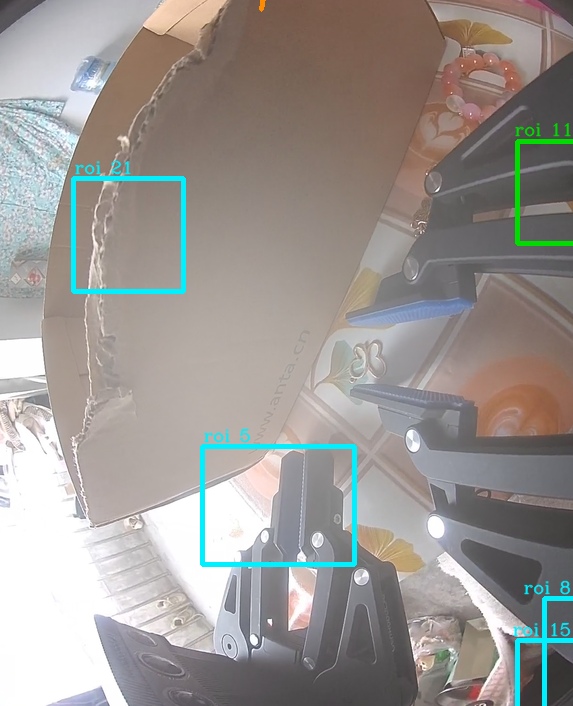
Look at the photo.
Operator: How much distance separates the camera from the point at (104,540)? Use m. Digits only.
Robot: 1.604
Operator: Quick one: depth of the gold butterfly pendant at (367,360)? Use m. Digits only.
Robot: 0.131
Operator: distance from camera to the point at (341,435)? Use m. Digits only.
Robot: 0.142
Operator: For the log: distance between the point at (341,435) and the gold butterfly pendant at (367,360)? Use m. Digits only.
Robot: 0.041
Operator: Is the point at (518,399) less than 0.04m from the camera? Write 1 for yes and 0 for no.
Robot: 0
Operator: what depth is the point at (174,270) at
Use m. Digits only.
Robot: 0.064
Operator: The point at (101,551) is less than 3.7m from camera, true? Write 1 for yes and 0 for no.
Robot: 1
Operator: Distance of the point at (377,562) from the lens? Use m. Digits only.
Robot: 0.087
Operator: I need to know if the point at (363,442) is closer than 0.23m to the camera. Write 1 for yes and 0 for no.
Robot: 1
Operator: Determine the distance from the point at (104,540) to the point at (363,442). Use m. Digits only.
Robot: 2.552
